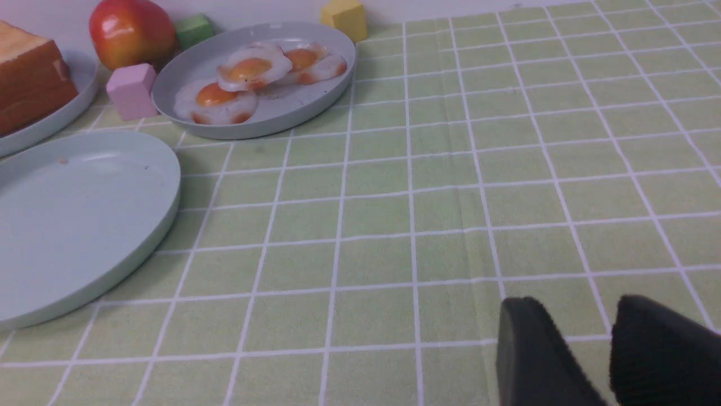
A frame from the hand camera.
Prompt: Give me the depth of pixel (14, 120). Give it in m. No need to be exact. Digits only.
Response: 0.46

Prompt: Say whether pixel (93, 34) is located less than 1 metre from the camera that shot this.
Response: yes

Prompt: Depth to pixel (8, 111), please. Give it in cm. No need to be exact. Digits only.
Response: 45

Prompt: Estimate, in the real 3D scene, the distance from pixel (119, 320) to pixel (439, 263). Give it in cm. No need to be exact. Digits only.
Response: 20

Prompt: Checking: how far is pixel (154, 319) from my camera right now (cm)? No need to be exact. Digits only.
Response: 31

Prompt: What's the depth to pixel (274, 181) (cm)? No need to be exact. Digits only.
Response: 39

